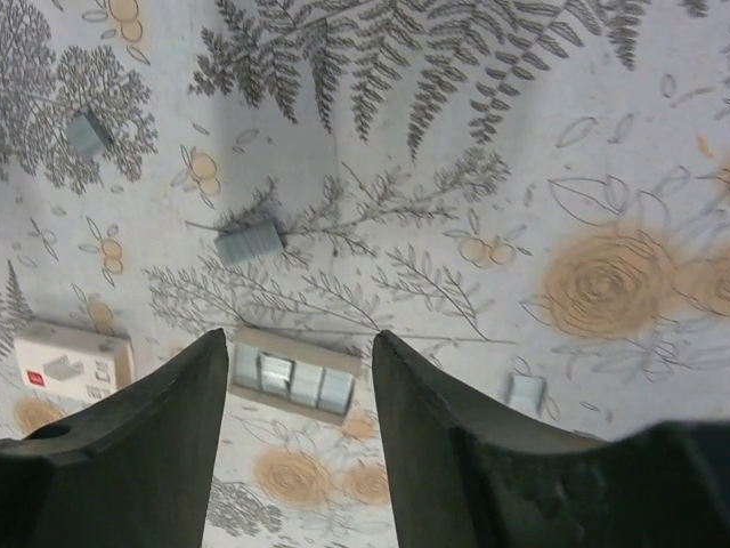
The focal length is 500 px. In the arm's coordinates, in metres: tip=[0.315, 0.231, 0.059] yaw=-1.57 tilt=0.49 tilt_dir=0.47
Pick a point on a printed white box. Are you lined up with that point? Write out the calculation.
Printed white box: pixel (76, 364)
Spot straight below the gripper: (331, 269)
Offset right in the picture ≈ -0.117 m
Offset up in the picture ≈ -0.054 m
Picture right, in the arm's axes = (cos(yaw), sin(yaw)) = (cos(-1.57), sin(-1.57)) = (0.001, -1.000)
Picture up, in the arm's axes = (-sin(yaw), cos(yaw)) = (1.000, 0.001)
Move = offset right × picture right + offset up × picture up = -0.117 × (0.001, -1.000) + (-0.054) × (1.000, 0.001) = (-0.054, 0.117) m
Target = tip + move = (0.315, 0.231) + (-0.054, 0.117) = (0.261, 0.348) m
Distance to move = √((-0.054)² + 0.117²) = 0.129 m
Lined up (within 0.02 m)? 0.129 ≥ 0.02, so no
